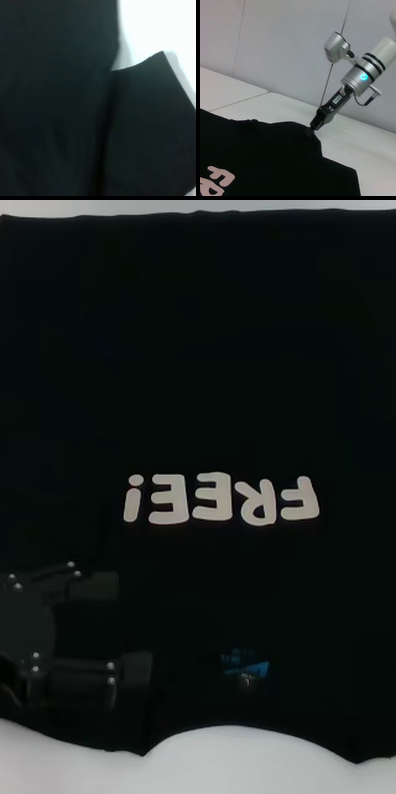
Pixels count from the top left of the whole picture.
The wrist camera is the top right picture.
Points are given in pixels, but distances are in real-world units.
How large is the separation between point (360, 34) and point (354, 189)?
1.621 ft

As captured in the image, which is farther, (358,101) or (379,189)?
(358,101)

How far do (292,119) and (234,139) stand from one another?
0.730 feet

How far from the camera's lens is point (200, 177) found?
35.2 centimetres

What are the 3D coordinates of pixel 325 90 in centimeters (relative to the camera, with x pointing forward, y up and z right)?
(83.3, 2.5, 9.1)

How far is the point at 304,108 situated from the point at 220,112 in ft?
0.943

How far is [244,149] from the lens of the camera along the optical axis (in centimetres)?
45.2

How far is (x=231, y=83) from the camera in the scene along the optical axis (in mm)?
858

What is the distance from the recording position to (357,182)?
43.8cm

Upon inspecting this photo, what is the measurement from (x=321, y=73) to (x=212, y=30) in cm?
42.9

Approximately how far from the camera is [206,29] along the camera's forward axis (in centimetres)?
91.8

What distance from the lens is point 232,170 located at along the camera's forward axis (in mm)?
386

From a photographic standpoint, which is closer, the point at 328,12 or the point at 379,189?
the point at 379,189

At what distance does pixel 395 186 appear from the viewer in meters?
0.468

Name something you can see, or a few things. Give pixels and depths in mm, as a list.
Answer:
- pale wall (269,41): 855 mm

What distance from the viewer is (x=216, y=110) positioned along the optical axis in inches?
23.80

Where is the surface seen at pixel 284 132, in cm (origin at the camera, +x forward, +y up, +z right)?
(56.4, -7.8, -3.0)

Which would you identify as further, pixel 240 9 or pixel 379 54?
pixel 240 9
